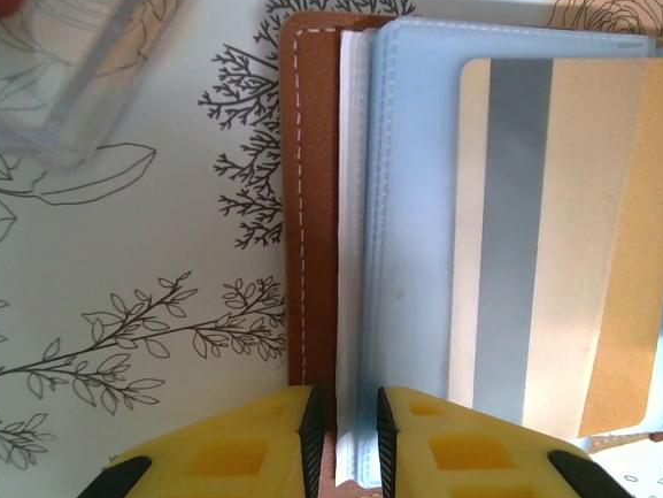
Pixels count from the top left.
Question: Find the distance between pixel [101, 131] and the camera. In cm, please. A rough figure will do.
Answer: About 7 cm from the camera.

Question: Compute the depth of pixel [519, 123] in camera coordinates. In cm, please. A rough figure will do.
Answer: Somewhere near 8 cm.

Question: Please verify whether the lens is less than 3 cm from pixel [339, 90]. True or false?
Answer: false

Question: Verify: pixel [570, 14] has smaller depth from the camera than pixel [401, 439]. True or false?
Answer: false

Question: For this image, determine the depth of pixel [38, 200]. In cm, please. A rough figure will do.
Answer: Approximately 8 cm.

Question: From this vantage point, how far off is pixel [445, 267], in cm? A rough figure will do.
Answer: 9 cm or so.

